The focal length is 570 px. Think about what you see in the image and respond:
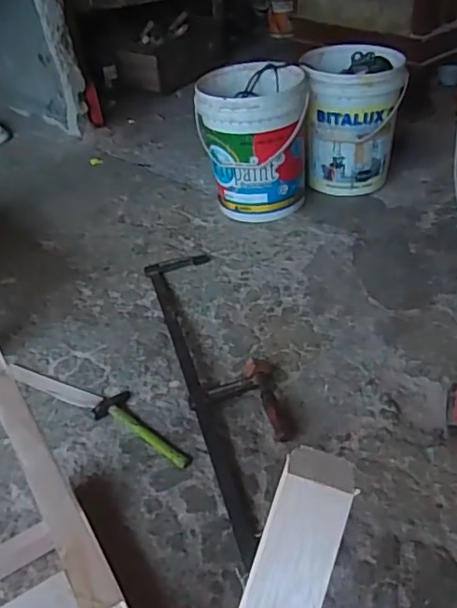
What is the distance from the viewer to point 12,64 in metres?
2.27

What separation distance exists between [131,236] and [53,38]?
36.68 inches

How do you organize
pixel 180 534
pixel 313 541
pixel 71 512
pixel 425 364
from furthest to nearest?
1. pixel 425 364
2. pixel 180 534
3. pixel 71 512
4. pixel 313 541

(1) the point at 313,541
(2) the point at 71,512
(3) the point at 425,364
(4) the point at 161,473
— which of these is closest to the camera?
(1) the point at 313,541

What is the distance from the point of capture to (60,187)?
202.3cm

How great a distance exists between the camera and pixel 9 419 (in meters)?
0.63

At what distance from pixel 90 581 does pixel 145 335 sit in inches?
35.24

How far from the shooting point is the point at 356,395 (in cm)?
113.2

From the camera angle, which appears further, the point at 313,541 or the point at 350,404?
the point at 350,404

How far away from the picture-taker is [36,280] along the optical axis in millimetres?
1554

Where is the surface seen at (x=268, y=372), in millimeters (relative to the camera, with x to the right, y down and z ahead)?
(84, 144, 1185)

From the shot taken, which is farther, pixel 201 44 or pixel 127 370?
pixel 201 44

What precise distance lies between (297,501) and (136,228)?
1.42 m

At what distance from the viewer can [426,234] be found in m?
1.55

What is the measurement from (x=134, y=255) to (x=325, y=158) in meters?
0.63

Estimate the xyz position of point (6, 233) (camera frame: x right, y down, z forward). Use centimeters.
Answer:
(-68.2, -21.7, 179.3)

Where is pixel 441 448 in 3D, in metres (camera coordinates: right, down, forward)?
(0.393, 0.266, 1.023)

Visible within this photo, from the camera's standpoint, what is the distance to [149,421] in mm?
1139

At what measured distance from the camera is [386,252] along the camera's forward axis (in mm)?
1490

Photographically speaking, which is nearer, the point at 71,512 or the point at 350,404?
the point at 71,512

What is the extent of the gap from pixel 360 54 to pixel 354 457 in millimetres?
1036

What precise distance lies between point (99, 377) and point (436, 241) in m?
0.95

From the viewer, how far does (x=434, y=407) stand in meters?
1.09
